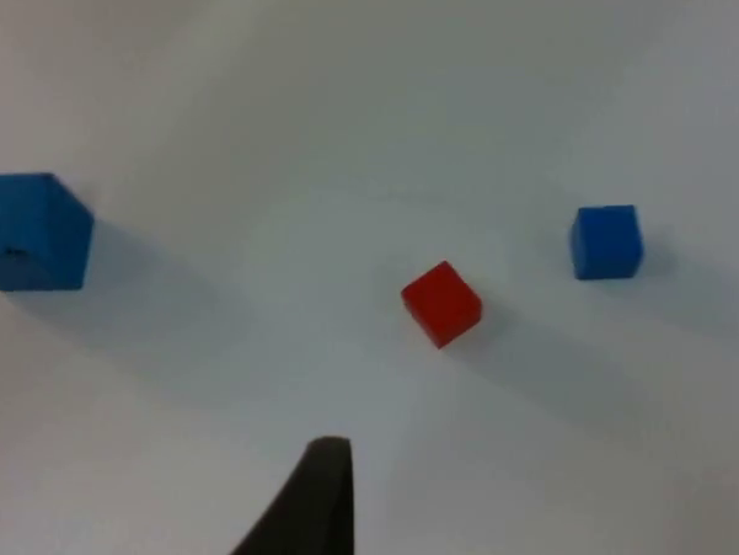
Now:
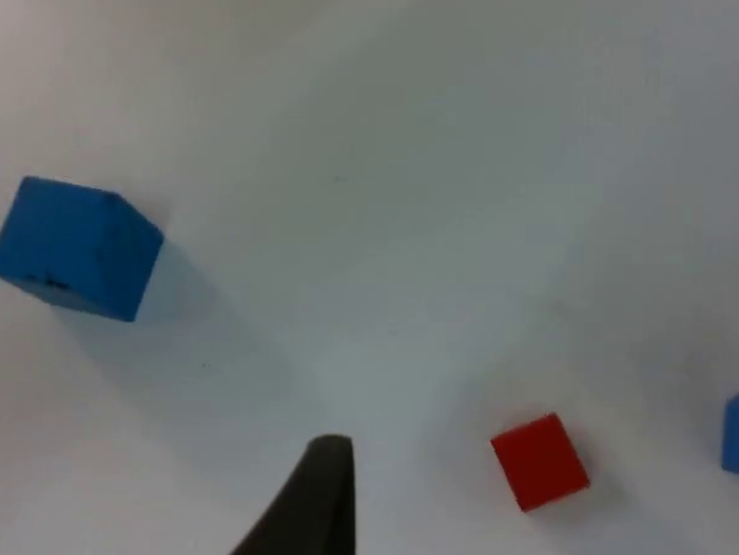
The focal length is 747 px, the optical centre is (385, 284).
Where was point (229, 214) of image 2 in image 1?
[148, 187]
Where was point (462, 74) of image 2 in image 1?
[319, 42]
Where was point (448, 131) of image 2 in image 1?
[317, 86]
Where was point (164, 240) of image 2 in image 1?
[95, 219]
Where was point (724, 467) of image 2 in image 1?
[579, 277]
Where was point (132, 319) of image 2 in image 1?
[81, 285]
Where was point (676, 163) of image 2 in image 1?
[498, 74]
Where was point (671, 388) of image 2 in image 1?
[531, 234]
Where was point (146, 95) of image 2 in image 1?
[53, 110]
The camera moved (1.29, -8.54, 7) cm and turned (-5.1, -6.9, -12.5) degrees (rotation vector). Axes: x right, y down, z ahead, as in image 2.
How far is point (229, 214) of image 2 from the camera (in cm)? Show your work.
Same point in image 1: (148, 187)
Lens distortion: small
Without the rotation = (148, 187) rotated by (5.1, 6.9, 12.5) degrees = (273, 83)
Disparity in y = 83 - 214 = -131 px
Pixels from centre = 83 - 284 = -201 px
Depth = (focal length × move down - pixels from centre × move ahead) / disparity = (747 × (-8.54) - (-201) × 7) / (-131) = (-6379.38 - (-1407)) / (-131) = -4972.38 / (-131) = 38.0 cm
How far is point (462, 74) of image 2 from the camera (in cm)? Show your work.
Same point in image 1: (319, 42)
Lens distortion: small
Without the rotation = (319, 42) rotated by (5.1, 6.9, 12.5) degrees = (471, -33)
Disparity in y = -33 - 74 = -107 px
Pixels from centre = -33 - 284 = -317 px
Depth = (focal length × move down - pixels from centre × move ahead) / disparity = (747 × (-8.54) - (-317) × 7) / (-107) = (-6379.38 - (-2219)) / (-107) = -4160.38 / (-107) = 38.9 cm
